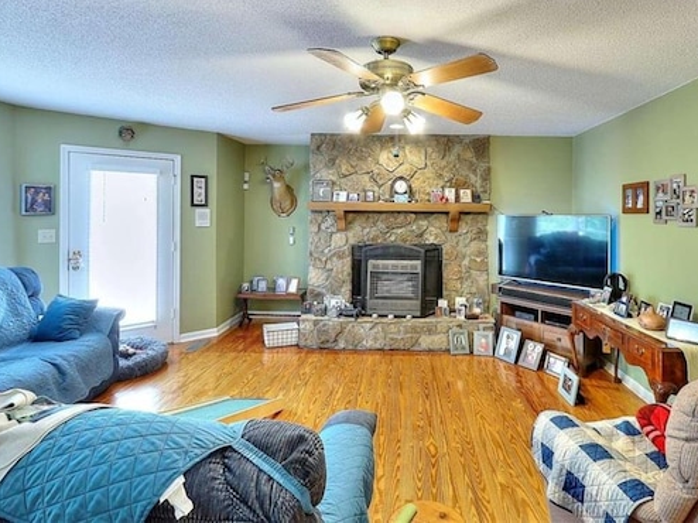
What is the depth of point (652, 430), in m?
1.892
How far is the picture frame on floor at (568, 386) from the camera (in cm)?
333.0
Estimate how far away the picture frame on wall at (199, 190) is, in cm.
477.0
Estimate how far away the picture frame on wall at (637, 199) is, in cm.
358.9
